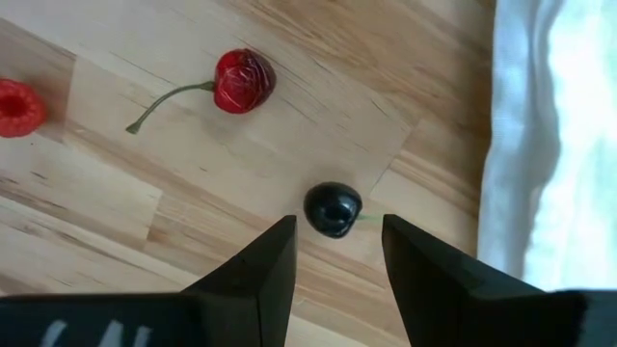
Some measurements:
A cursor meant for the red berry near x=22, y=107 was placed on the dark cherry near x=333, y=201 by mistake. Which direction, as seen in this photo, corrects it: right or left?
left
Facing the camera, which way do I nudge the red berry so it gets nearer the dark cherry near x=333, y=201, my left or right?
left
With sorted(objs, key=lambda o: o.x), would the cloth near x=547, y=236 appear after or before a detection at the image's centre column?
after
